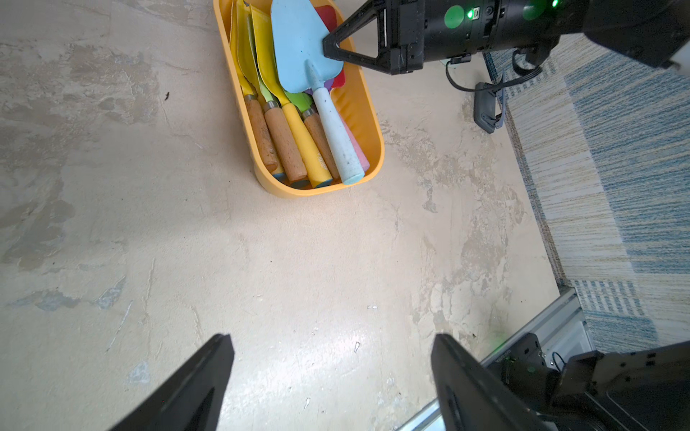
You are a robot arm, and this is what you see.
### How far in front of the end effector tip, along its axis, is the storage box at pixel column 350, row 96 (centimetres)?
Estimated 29.7 cm.

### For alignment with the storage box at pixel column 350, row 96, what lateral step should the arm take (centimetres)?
Maybe 2.4 cm to the right.

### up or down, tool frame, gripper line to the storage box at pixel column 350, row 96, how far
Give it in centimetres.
Should be 6.8 cm up.

